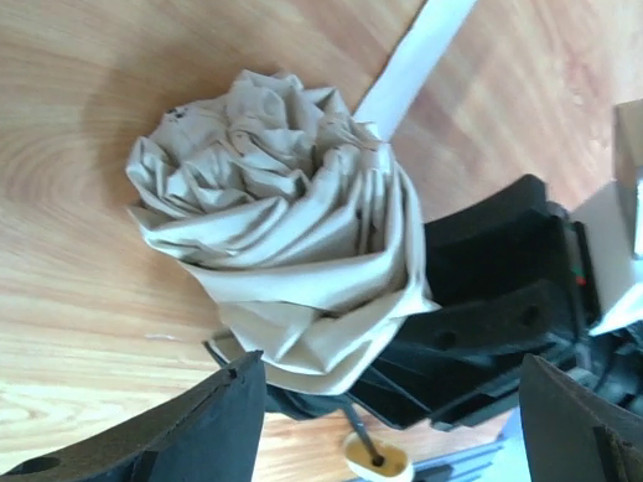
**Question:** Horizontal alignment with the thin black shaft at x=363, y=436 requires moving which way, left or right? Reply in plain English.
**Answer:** To bring the tool in line with the thin black shaft at x=363, y=436, nudge it left.

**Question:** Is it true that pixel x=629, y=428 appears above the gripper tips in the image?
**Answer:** No.

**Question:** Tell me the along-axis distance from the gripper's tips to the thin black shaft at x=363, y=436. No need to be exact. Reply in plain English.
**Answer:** Along where the gripper points, the separation between its tips and the thin black shaft at x=363, y=436 is 3in.

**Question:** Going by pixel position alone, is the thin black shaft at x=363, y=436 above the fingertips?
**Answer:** No.

